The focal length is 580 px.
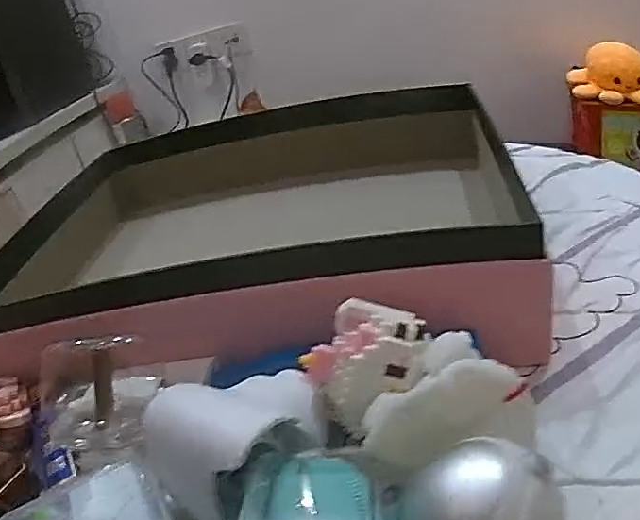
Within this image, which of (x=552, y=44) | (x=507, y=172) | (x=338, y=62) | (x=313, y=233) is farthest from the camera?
(x=338, y=62)

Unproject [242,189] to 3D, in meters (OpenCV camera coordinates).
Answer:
(-0.058, -0.055, 0.439)

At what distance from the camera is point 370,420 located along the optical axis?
0.165 metres

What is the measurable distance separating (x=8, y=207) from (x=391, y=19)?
3.040 feet

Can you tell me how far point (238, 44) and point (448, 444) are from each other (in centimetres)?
139.9

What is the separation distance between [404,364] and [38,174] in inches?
46.96

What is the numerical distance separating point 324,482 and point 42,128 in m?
1.261

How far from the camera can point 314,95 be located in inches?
56.01

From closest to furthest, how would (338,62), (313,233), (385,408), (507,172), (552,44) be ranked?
(385,408)
(507,172)
(313,233)
(552,44)
(338,62)

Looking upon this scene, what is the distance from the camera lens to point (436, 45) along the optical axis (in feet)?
4.274

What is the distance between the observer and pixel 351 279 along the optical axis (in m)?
0.208

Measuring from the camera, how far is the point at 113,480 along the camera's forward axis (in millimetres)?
162

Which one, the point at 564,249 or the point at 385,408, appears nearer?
the point at 385,408

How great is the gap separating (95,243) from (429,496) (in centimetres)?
34.3

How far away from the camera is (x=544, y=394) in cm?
19.9

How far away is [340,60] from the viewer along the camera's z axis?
1366mm

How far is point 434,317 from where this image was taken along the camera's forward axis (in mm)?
210

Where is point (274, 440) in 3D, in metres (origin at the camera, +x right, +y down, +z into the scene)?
(-0.012, 0.048, 0.151)

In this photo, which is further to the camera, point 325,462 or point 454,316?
point 454,316

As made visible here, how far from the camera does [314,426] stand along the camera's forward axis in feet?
0.588

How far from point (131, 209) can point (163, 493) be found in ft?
1.097

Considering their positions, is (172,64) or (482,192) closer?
(482,192)

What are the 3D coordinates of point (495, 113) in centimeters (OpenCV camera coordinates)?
(41.3, -37.4, 134.9)
